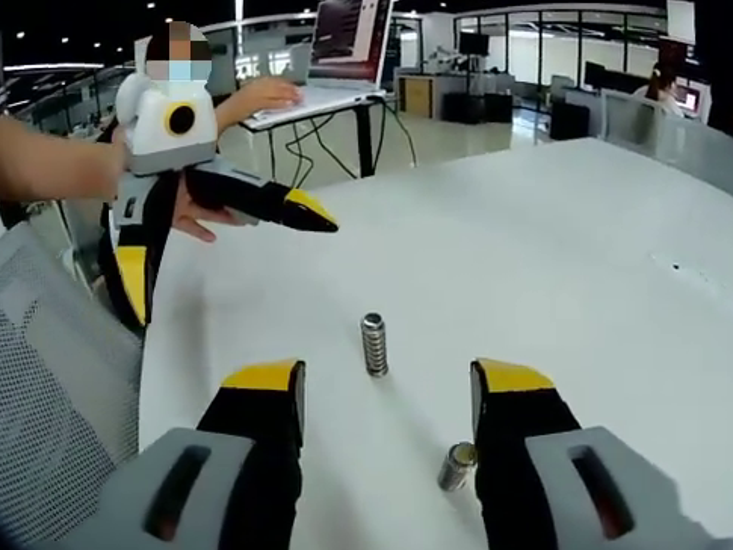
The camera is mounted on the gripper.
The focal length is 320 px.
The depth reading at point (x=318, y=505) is six inches.
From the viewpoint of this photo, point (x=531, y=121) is one hundred fifty-nine inches away.
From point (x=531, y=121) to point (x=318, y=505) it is two hundred six inches.
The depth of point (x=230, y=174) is ten inches.
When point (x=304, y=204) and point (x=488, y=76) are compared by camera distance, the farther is point (x=488, y=76).
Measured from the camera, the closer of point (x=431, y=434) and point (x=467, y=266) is point (x=431, y=434).
